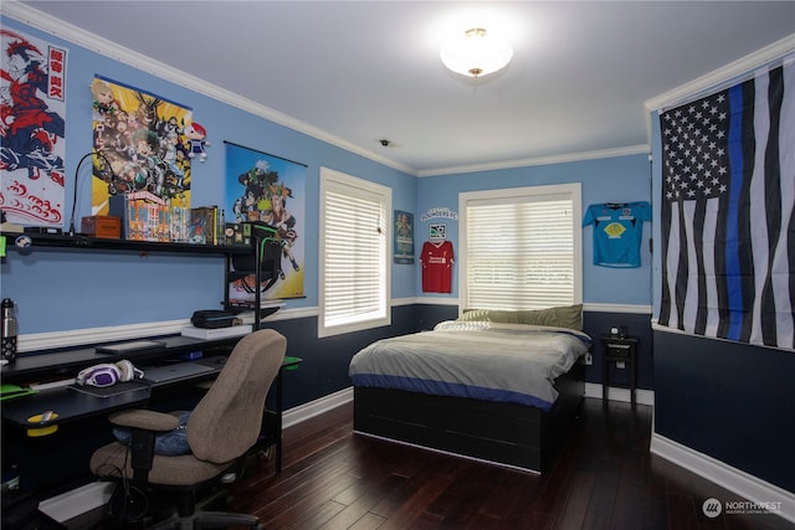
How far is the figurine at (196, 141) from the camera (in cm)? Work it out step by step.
Edge pixels: (196, 121), (200, 162)
Actual size ≈ 27.5 cm
Size in pixels = √((200 − 196)² + (162 − 121)²) = 41 px
Focal length ≈ 460 px
Depth = focal length × actual size / size in pixels = 460 × 27.5 / 41 = 308.5 cm
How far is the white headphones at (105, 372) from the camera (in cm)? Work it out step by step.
Edge pixels: (75, 383), (141, 370)
Actual size ≈ 31.6 cm
Size in pixels = √((141 − 75)² + (383 − 370)²) = 67 px
Depth = focal length × actual size / size in pixels = 460 × 31.6 / 67 = 217.0 cm
